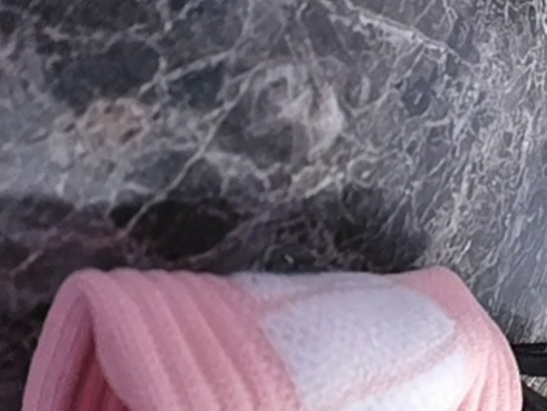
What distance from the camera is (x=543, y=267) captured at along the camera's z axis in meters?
0.204

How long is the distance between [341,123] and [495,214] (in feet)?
0.266

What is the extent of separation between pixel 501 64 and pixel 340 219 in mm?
67

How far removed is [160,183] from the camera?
6.7cm

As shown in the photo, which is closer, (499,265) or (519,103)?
(519,103)

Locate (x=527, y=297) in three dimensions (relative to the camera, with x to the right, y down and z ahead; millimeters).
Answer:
(104, 38, 201)

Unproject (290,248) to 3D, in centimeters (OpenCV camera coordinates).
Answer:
(0.3, 0.7, 8.8)

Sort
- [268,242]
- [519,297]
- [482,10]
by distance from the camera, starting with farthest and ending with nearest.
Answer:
[519,297] > [482,10] > [268,242]

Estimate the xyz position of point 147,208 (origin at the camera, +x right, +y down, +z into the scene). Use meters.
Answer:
(-0.016, 0.000, 0.067)

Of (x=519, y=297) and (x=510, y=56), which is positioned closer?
(x=510, y=56)

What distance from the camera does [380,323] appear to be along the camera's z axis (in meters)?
0.076

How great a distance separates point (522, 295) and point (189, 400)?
178mm

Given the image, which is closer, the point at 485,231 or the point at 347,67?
the point at 347,67

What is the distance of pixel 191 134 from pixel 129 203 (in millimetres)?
12

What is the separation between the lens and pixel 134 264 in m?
0.068

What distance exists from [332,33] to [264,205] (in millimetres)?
29

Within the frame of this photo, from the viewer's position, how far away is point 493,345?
0.099m

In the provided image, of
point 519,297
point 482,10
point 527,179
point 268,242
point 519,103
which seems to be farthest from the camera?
point 519,297

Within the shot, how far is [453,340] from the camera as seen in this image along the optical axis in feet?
0.287

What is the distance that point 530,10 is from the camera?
0.428 ft

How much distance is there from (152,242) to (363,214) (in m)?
0.045

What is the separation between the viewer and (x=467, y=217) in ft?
0.437

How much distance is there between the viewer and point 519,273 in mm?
183
